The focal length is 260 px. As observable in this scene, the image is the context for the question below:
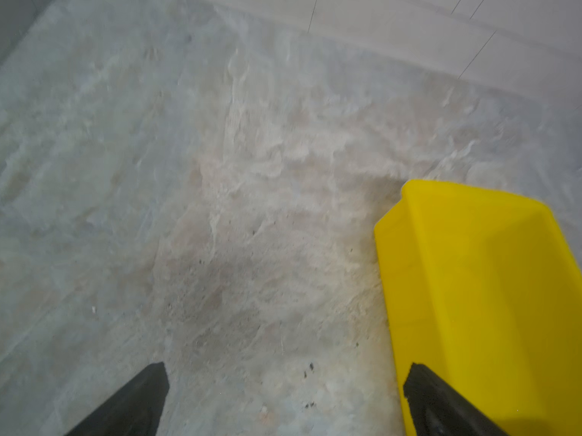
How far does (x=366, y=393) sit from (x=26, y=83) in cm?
45.1

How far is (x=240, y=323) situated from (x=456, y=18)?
56.5 cm

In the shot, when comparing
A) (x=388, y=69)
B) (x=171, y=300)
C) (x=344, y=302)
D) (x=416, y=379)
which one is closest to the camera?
(x=416, y=379)

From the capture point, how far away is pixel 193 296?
0.719 ft

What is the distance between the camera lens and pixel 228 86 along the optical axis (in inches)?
13.61

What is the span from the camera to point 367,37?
463 millimetres

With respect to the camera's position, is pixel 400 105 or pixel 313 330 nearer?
pixel 313 330

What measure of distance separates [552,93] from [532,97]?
1.48 inches

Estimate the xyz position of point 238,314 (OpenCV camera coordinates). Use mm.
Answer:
(-46, 79, 221)

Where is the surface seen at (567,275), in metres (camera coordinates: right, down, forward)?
(0.274, 0.053, 0.251)

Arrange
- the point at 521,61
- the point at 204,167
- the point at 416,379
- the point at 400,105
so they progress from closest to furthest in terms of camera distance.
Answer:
1. the point at 416,379
2. the point at 204,167
3. the point at 400,105
4. the point at 521,61

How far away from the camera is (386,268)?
26.1 centimetres

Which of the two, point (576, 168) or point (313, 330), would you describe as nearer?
point (313, 330)

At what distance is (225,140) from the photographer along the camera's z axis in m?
0.303

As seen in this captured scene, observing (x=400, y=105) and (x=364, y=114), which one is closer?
(x=364, y=114)

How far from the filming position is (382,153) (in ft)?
1.176

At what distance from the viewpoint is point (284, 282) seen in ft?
0.798

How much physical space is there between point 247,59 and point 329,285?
12.96 inches

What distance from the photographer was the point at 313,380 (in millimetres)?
212

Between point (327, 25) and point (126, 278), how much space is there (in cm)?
47.9

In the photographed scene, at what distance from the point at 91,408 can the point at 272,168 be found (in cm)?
24.6

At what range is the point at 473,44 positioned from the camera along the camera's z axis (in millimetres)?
472

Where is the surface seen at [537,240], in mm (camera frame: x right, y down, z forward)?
(271, 23, 279)
